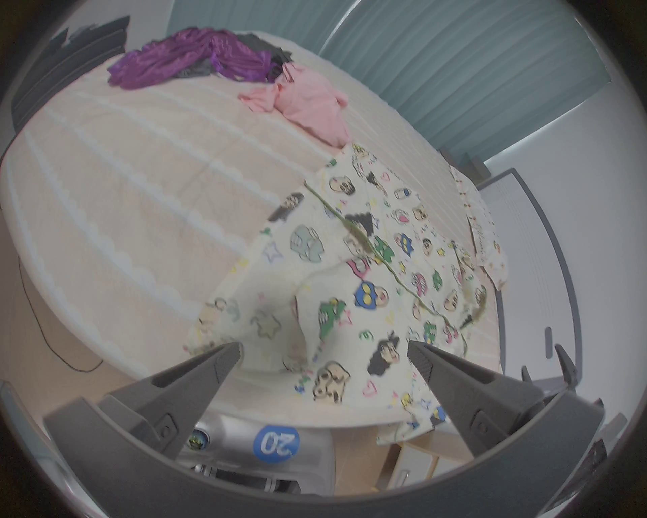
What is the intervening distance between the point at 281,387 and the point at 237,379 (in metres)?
0.043

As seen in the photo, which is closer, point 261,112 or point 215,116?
point 215,116

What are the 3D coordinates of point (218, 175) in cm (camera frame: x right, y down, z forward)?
(-12.4, -9.9, 17.7)

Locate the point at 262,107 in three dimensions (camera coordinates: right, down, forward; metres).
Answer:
(-0.108, -0.273, 0.243)

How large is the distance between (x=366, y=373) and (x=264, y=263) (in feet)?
0.573

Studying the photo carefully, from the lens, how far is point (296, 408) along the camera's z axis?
0.144m

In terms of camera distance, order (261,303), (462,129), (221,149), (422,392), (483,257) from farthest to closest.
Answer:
1. (462,129)
2. (483,257)
3. (422,392)
4. (221,149)
5. (261,303)

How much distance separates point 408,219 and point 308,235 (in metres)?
0.253

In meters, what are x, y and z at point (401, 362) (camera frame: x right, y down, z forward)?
(0.113, 0.148, 0.214)

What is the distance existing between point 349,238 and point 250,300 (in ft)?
0.493

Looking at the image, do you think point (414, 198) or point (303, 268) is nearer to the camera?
point (303, 268)

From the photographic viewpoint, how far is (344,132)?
0.945 ft

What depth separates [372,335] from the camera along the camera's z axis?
0.205 meters

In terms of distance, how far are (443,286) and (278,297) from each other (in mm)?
361

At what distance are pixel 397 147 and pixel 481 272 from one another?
0.637 meters

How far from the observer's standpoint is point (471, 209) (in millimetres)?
722

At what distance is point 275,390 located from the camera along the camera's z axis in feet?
0.458

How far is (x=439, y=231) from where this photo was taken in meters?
0.443

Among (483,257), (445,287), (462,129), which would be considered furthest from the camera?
(462,129)

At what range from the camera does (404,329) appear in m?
0.237

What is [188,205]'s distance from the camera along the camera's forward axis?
0.491 ft

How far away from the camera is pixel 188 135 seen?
0.169 meters
